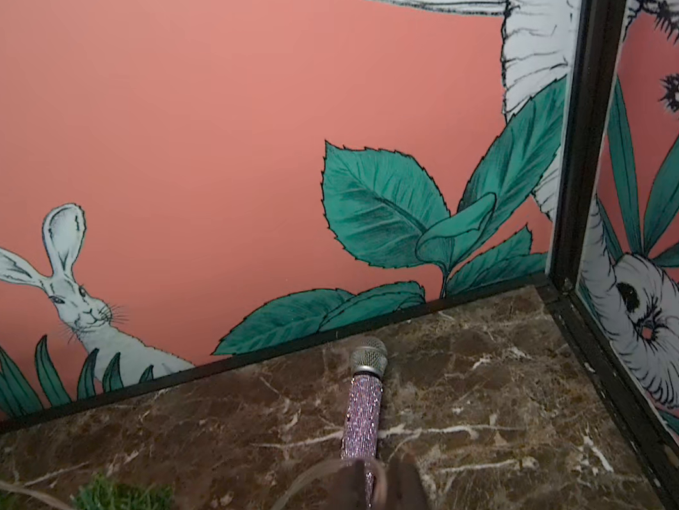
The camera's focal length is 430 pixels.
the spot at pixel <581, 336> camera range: 561 mm.
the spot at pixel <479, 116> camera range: 488 mm.
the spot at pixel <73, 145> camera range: 471 mm.
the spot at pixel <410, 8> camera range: 413 mm.
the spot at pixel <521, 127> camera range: 501 mm.
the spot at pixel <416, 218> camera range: 573 mm.
